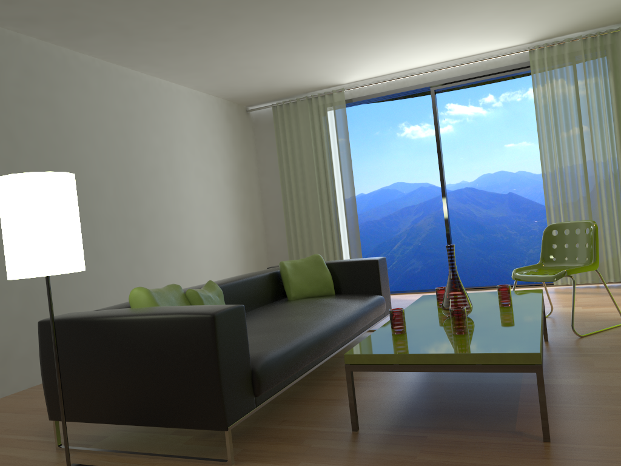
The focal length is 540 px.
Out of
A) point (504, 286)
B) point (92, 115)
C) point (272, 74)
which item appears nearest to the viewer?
point (504, 286)

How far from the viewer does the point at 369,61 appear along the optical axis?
5.78m

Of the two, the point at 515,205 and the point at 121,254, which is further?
the point at 515,205

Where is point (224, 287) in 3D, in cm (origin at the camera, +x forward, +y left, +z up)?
(361, 58, -36)

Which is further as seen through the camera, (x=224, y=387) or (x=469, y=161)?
(x=469, y=161)

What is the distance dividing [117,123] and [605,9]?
462 centimetres

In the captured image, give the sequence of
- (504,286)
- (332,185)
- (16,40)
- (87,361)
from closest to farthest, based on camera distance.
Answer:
(87,361) < (504,286) < (16,40) < (332,185)

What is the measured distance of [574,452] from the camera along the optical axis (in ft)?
6.44

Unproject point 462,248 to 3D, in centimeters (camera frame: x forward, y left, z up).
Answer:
(1227, -346, -35)

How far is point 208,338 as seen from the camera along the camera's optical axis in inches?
85.3

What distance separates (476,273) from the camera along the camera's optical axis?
1218cm

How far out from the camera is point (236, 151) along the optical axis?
6840 millimetres

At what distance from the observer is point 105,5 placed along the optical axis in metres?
3.78

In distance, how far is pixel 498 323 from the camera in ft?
8.76

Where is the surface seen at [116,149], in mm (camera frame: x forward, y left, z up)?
(4906, 1768, 761)

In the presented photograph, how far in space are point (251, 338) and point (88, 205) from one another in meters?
2.41

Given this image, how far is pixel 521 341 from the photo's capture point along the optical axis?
2262 millimetres

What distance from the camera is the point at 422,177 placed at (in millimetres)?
12442

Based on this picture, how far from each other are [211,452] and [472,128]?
11074mm

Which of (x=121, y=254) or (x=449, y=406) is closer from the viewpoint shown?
(x=449, y=406)

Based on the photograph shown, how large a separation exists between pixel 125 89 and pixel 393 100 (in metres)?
8.47

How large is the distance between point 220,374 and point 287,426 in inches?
22.5

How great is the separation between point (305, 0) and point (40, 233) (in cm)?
286
